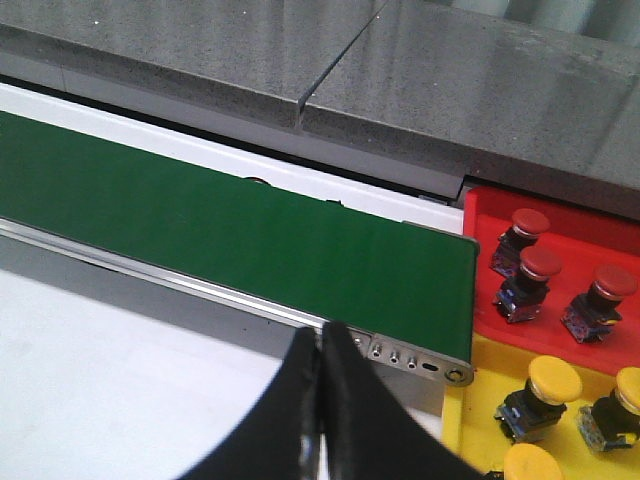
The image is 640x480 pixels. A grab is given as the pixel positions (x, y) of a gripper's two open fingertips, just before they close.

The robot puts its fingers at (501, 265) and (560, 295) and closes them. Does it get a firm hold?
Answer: Yes

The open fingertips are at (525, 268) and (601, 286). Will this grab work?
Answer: No

